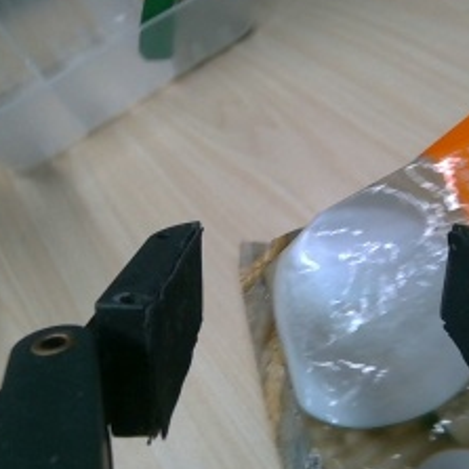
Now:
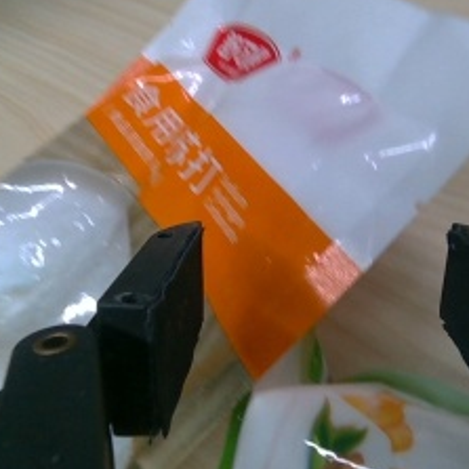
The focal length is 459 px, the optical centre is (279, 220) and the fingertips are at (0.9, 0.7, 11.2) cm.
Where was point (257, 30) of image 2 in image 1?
out of view
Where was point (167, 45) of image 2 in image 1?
out of view
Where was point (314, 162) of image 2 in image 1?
out of view
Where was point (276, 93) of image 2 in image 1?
out of view
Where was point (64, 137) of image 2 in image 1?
[403, 171]
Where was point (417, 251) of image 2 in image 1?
out of view
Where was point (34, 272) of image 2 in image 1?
[374, 293]
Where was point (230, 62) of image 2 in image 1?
out of view
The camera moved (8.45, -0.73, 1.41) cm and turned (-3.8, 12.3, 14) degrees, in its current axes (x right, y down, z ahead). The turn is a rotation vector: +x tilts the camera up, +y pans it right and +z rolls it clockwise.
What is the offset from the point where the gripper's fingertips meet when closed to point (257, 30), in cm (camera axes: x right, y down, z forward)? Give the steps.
In image 1: out of view, so can't triangulate
Depth ~ 17.0 cm
Right of the camera = (x - centre x) * depth / focal length = (257 - 279) * 17.0 / 459 = -0.8 cm
Down from the camera = (y - centre y) * depth / focal length = (30 - 220) * 17.0 / 459 = -7.0 cm
Offset = (right, down, depth) - fingertips = (-0.8, -7.0, 17.0) - (0.9, 0.7, 11.2) = (-1.7, -7.7, 5.8) cm
Between the fingers? no
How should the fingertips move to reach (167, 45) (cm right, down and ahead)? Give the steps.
In image 1: out of view, so can't triangulate
Depth ~ 18.9 cm
Right of the camera = (x - centre x) * depth / focal length = (167 - 279) * 18.9 / 459 = -4.6 cm
Down from the camera = (y - centre y) * depth / focal length = (45 - 220) * 18.9 / 459 = -7.2 cm
Offset = (right, down, depth) - fingertips = (-4.6, -7.2, 18.9) - (0.9, 0.7, 11.2) = (-5.5, -7.9, 7.7) cm
Between the fingers? no
